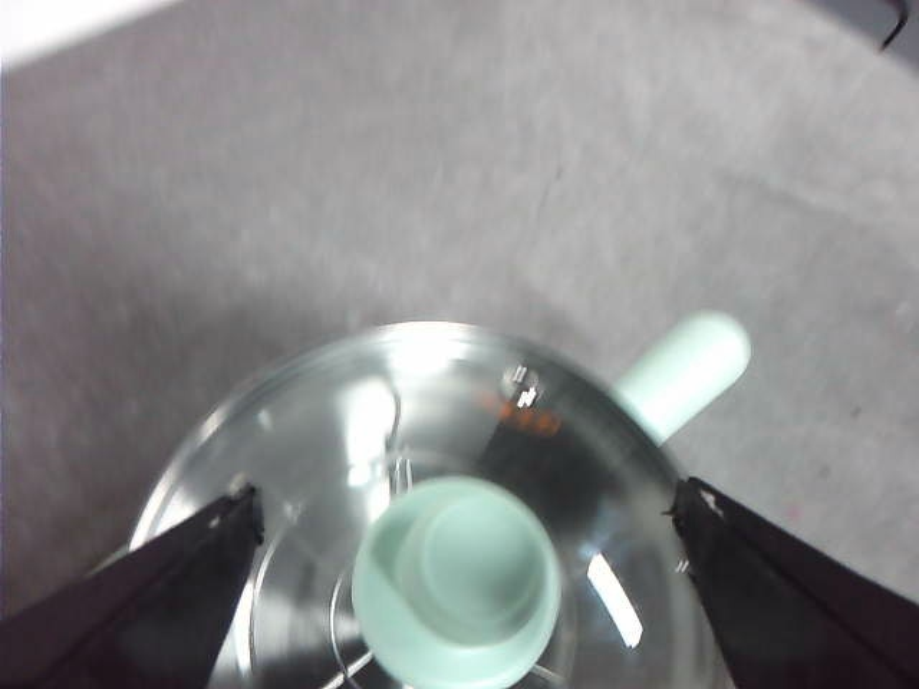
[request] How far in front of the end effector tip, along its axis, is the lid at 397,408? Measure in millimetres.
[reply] I'd say 86 mm.
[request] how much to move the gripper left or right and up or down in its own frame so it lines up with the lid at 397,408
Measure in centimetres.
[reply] Move the gripper 2.5 cm to the left and 2.2 cm down.
